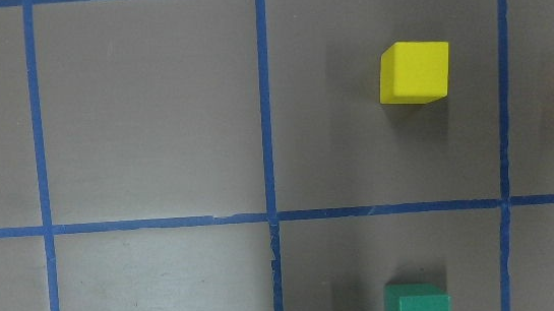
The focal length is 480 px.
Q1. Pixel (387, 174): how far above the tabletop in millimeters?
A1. 0

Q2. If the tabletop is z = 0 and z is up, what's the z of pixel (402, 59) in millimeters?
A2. 46

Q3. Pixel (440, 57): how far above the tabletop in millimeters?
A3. 46

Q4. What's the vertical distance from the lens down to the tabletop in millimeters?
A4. 492

